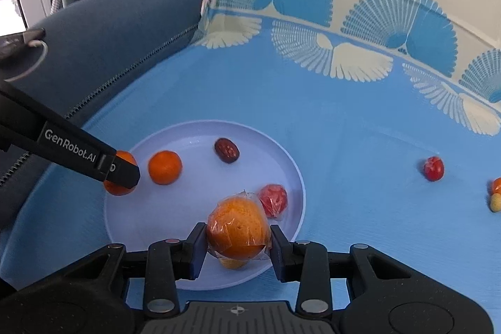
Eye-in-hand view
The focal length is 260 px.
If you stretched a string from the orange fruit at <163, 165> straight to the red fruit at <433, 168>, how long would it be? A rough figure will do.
~32 centimeters

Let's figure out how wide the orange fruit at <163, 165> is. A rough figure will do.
~4 centimeters

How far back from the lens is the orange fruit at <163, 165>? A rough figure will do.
~26 centimeters

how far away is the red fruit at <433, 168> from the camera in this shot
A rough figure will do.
~26 centimeters

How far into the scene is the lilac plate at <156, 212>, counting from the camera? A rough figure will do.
~25 centimeters

